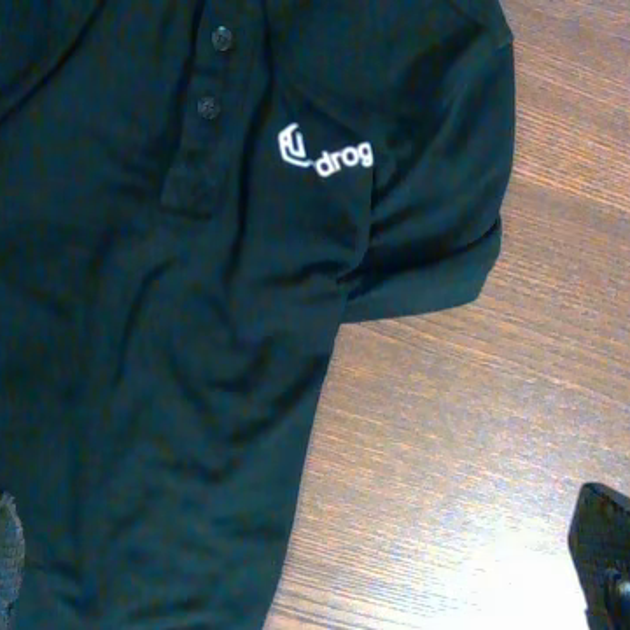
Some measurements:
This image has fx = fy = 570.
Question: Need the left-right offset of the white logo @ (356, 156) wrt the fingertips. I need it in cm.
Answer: 2.8 cm to the right

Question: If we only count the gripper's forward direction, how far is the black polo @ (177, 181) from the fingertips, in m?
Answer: about 0.212 m

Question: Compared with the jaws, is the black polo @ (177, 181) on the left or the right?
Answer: left

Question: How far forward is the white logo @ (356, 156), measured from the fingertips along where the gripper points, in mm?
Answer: about 219 mm

